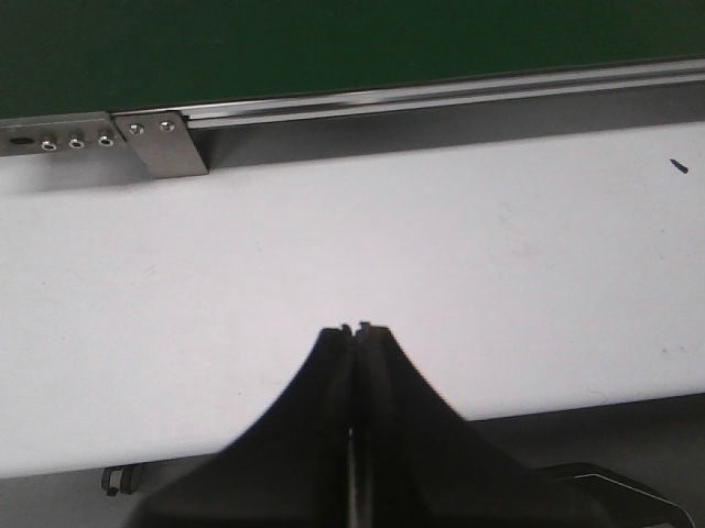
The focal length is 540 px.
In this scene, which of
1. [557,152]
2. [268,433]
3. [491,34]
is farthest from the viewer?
[557,152]

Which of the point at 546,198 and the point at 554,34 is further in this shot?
the point at 546,198

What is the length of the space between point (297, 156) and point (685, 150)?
25.5 cm

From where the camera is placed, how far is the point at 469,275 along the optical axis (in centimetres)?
32.6

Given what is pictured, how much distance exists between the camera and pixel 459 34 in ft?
0.99

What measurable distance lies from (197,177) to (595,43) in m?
0.25

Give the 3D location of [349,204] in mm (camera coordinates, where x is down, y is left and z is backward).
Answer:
(-22, 2, -341)

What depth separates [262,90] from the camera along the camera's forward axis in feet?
0.94

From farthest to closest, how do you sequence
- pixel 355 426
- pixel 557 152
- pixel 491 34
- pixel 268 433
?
pixel 557 152 → pixel 491 34 → pixel 355 426 → pixel 268 433

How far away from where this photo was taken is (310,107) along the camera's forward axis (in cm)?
29.3

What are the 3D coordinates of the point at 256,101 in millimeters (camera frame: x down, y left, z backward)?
(-73, 51, -285)

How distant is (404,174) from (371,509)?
27.9 cm

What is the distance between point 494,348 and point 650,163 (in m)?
0.17

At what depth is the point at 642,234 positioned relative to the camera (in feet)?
1.11

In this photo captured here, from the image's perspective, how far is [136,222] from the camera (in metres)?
0.33

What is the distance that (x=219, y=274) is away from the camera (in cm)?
32.3

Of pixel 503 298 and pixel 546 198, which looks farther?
pixel 546 198

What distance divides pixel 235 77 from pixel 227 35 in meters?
0.03

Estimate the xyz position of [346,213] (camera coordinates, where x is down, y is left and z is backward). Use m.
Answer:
(-0.016, 0.004, -0.338)

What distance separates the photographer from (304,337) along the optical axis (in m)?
0.31

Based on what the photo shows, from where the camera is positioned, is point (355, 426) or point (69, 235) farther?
point (69, 235)

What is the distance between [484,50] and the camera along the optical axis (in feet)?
0.98

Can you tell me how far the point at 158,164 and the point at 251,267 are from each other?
3.29 inches
